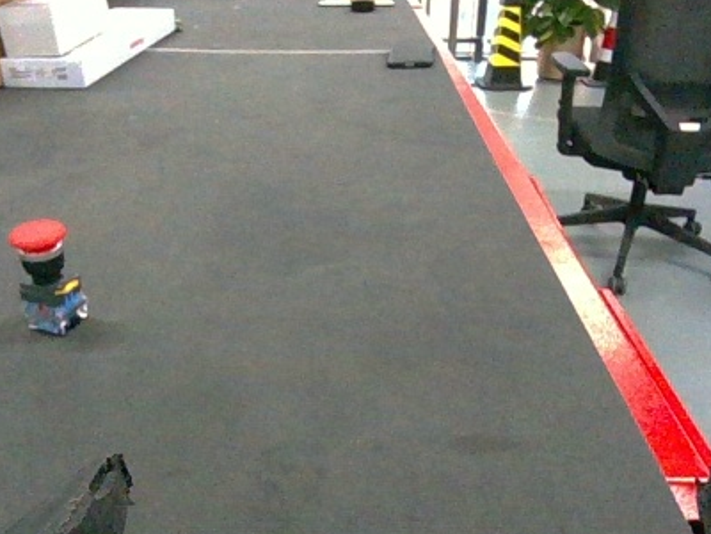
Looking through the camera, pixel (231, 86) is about 3.9 ft away.
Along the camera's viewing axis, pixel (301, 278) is 2.0 ft out.
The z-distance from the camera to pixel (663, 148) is 6.8 ft.
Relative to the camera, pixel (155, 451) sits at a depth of 1.4 ft.
